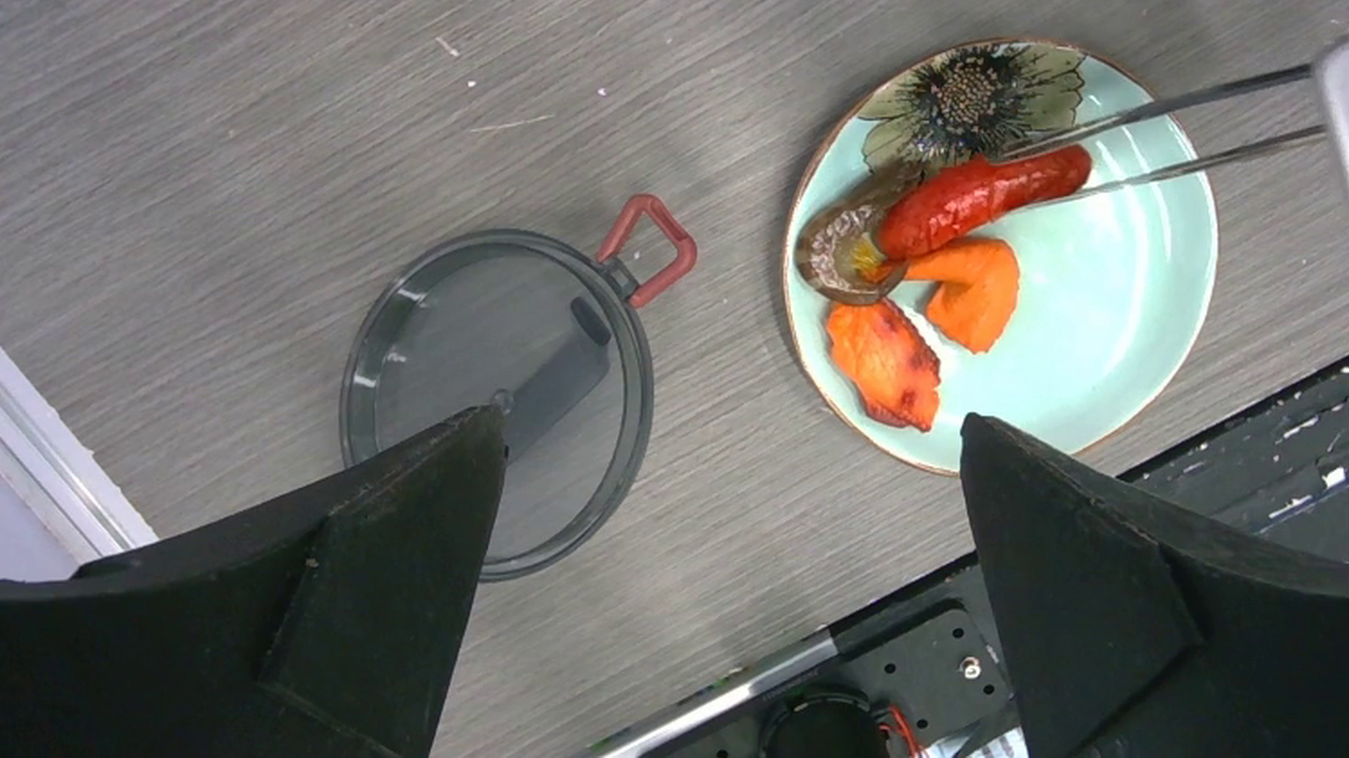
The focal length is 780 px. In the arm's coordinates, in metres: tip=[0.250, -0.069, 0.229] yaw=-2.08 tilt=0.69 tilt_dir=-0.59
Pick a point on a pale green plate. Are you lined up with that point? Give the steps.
Pale green plate: at (1117, 249)
Where the gripper would land if lowered straight down: (707, 283)
Error right in the picture ≈ 0.192 m
Error up in the picture ≈ 0.015 m
Picture right, in the arm's axes = (cos(yaw), sin(yaw)) = (cos(-2.08), sin(-2.08)) = (-0.487, -0.873)
Picture up, in the arm's axes = (-sin(yaw), cos(yaw)) = (0.873, -0.487)
Move = error right × picture right + error up × picture up = 0.192 × (-0.487, -0.873) + 0.015 × (0.873, -0.487) = (-0.080, -0.175) m
New position = tip + move = (0.250, -0.069) + (-0.080, -0.175) = (0.170, -0.244) m
Length of the move = √((-0.080)² + (-0.175)²) = 0.192 m
Lined up (within 0.02 m)? 0.192 ≥ 0.02, so no
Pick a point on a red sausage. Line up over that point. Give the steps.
Red sausage: at (980, 189)
Where the gripper would land if lowered straight down: (707, 283)
Error right in the picture ≈ 0.114 m
Error up in the picture ≈ 0.043 m
Picture right, in the arm's axes = (cos(yaw), sin(yaw)) = (cos(-2.08), sin(-2.08)) = (-0.487, -0.873)
Picture up, in the arm's axes = (-sin(yaw), cos(yaw)) = (0.873, -0.487)
Move = error right × picture right + error up × picture up = 0.114 × (-0.487, -0.873) + 0.043 × (0.873, -0.487) = (-0.018, -0.120) m
New position = tip + move = (0.250, -0.069) + (-0.018, -0.120) = (0.232, -0.189) m
Length of the move = √((-0.018)² + (-0.120)²) = 0.121 m
Lined up already (within 0.02 m)? 0.121 ≥ 0.02, so no
